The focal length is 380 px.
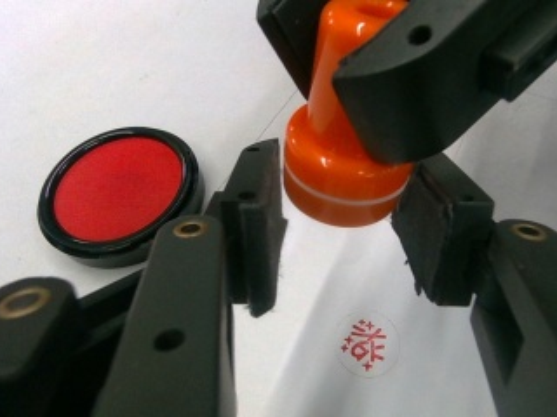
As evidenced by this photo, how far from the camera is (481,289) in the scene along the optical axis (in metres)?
0.071

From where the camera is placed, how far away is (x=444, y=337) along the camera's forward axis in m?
0.133

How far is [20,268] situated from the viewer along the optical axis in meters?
0.169

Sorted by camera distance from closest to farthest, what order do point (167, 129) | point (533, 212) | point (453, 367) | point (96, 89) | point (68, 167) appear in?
point (453, 367) < point (533, 212) < point (68, 167) < point (167, 129) < point (96, 89)

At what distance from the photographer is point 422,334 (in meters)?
0.134

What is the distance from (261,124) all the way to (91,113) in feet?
0.315

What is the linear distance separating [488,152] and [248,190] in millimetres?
145

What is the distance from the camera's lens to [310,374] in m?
0.132

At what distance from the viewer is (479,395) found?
121mm

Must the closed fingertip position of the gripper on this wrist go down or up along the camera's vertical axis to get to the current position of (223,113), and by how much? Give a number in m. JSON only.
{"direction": "up", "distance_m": 0.047}

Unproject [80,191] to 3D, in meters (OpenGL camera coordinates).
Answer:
(-0.085, 0.007, -0.172)

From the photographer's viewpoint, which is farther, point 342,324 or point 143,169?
point 143,169

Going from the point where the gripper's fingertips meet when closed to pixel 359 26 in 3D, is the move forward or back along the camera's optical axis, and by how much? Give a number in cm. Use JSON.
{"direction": "back", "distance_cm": 5.1}

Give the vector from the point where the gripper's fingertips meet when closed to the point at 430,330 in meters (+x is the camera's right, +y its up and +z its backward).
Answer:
(0.041, -0.050, -0.028)

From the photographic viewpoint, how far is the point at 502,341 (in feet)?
0.210

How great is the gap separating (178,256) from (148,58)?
21.0 cm

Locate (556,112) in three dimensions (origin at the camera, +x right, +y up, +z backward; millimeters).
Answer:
(145, 51, -183)

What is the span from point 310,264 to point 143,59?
172mm

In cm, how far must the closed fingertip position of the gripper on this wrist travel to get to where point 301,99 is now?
11.4

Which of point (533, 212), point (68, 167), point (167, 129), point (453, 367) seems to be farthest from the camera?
point (167, 129)

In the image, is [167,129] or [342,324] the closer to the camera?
[342,324]

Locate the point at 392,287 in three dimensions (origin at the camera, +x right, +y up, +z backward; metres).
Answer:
(0.045, -0.031, -0.145)

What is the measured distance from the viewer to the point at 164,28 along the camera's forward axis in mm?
256

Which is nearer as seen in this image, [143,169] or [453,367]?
[453,367]

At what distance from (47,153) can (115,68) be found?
6.8 cm

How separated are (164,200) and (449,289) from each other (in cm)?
12.3

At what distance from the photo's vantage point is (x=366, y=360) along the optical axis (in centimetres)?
13.2
